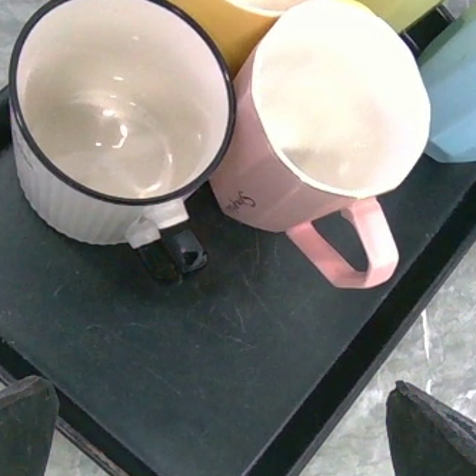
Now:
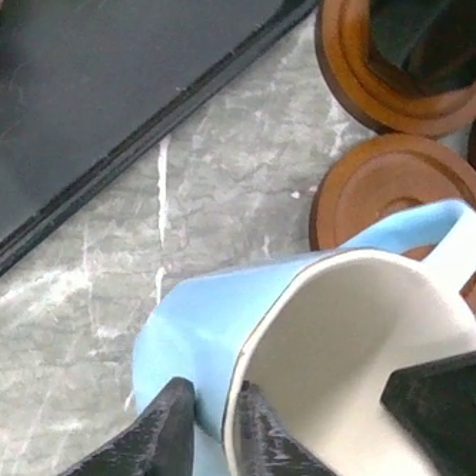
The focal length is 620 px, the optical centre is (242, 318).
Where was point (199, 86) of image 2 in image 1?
[442, 231]
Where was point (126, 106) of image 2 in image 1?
hidden
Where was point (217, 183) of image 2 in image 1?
[460, 308]
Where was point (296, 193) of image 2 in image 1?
out of view
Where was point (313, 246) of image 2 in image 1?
out of view
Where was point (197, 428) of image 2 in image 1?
out of view
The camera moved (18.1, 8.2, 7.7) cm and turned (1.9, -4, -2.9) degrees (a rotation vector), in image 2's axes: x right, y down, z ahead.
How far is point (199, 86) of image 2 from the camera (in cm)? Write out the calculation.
Match in image 1: (442, 231)
Lens distortion: small
With the camera's turn undone = (442, 231) rotated by (-1.9, 4, 2.9) degrees = (494, 261)
Parallax in x = 494 − 199 = 295 px
Pixels from centre = 494 − 242 = 252 px
Depth = (focal length × move right − pixels from centre × move ahead) ÷ parallax = (620 × 18.1 − 252 × 7.7) ÷ 295 = (11222 − 1940.4) ÷ 295 = 9281.6 ÷ 295 = 31.5 cm
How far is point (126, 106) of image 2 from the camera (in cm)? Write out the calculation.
Match in image 1: hidden, so can't triangulate
Estimated depth ≈ 30.2 cm
